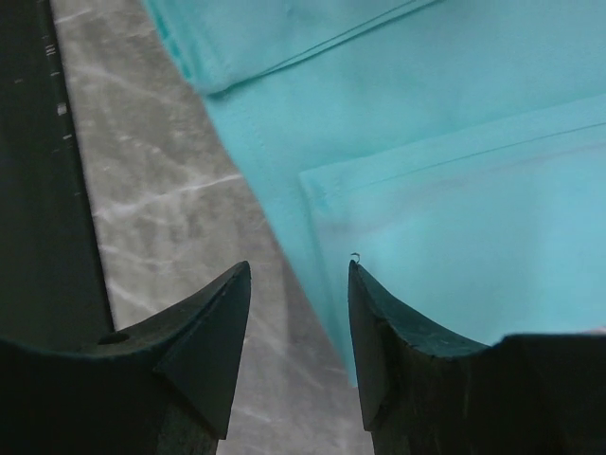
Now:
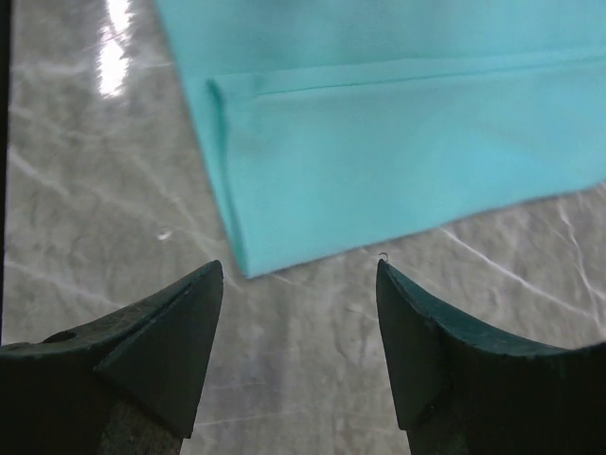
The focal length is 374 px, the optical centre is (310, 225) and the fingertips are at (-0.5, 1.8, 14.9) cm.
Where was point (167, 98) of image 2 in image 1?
[220, 215]
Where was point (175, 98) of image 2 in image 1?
[229, 213]
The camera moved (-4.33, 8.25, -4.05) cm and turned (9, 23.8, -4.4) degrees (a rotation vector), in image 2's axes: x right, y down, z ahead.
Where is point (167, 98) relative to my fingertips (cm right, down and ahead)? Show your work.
Same point in image 1: (220, 215)
Lens distortion: small
Without the rotation = (220, 215) rotated by (-9, -23.8, 4.4) degrees = (22, 264)
Shift in y = 264 - 98 = 166 px
Pixels from centre = 264 - 225 = 39 px
Depth = (focal length * move down - pixels from centre * move ahead) / shift = (374 * 8.25 - 39 * (-4.05)) / 166 = (3085.5 - (-157.95)) / 166 = 3243.45 / 166 = 19.5 cm
Right of the camera = (x - centre x) * depth / focal length = (167 - 310) * 19.5 / 374 = -7.5 cm
Down from the camera = (y - centre y) * depth / focal length = (98 - 225) * 19.5 / 374 = -6.6 cm
Offset = (right, down, depth) - fingertips = (-7.5, -6.6, 19.5) - (-0.5, 1.8, 14.9) = (-7.0, -8.4, 4.6) cm
Would closing now pinch that exact spot? no
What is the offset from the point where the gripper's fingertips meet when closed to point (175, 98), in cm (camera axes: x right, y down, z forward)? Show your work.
Same point in image 1: (229, 213)
Lens distortion: small
Without the rotation = (229, 213) rotated by (-9, -23.8, 4.4) degrees = (36, 262)
Shift in y = 262 - 98 = 164 px
Pixels from centre = 262 - 225 = 37 px
Depth = (focal length * move down - pixels from centre * move ahead) / shift = (374 * 8.25 - 37 * (-4.05)) / 164 = (3085.5 - (-149.85)) / 164 = 3235.35 / 164 = 19.7 cm
Right of the camera = (x - centre x) * depth / focal length = (175 - 310) * 19.7 / 374 = -7.1 cm
Down from the camera = (y - centre y) * depth / focal length = (98 - 225) * 19.7 / 374 = -6.7 cm
Offset = (right, down, depth) - fingertips = (-7.1, -6.7, 19.7) - (-0.5, 1.8, 14.9) = (-6.6, -8.5, 4.8) cm
Would closing now pinch that exact spot? no
